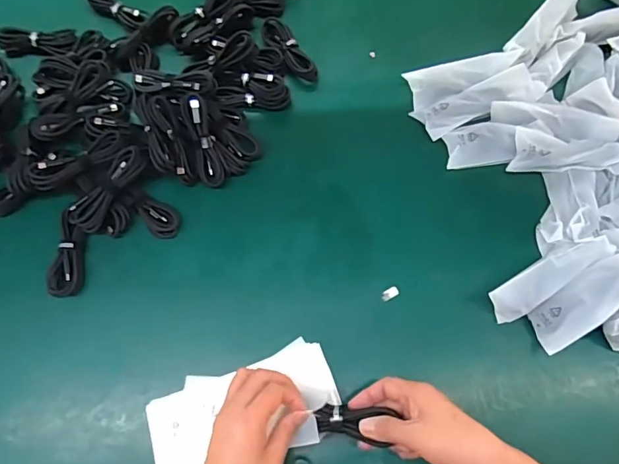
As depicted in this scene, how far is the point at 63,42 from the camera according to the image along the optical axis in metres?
0.66

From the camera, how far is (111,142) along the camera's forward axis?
1.839 ft

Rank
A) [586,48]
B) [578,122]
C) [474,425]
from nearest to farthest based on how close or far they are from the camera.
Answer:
[474,425] → [578,122] → [586,48]

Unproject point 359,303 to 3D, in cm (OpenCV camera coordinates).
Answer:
(5.9, 8.3, 53.4)

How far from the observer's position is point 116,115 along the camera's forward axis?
0.59 metres

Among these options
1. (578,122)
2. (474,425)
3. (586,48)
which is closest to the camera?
(474,425)

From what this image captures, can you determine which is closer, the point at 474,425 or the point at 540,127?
the point at 474,425

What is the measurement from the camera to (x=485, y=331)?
0.52m

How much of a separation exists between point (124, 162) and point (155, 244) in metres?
0.10

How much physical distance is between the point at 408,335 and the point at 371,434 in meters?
0.14

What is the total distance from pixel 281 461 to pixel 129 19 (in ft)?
2.00

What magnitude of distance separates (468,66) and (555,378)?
15.86 inches

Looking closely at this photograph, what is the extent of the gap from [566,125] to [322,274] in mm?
356

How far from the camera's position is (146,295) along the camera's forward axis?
0.54 meters

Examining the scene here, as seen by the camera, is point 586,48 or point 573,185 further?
point 586,48

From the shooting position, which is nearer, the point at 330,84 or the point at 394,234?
the point at 394,234

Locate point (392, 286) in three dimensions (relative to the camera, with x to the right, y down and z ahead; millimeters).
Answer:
(97, 64, 538)

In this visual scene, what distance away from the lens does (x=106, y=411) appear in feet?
1.61

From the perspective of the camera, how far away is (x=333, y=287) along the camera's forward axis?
1.777 ft

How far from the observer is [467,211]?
0.57m

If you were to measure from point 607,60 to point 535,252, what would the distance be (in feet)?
0.95

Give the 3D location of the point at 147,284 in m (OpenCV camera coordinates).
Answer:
(-0.191, 0.062, 0.545)

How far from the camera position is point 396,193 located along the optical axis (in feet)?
1.89
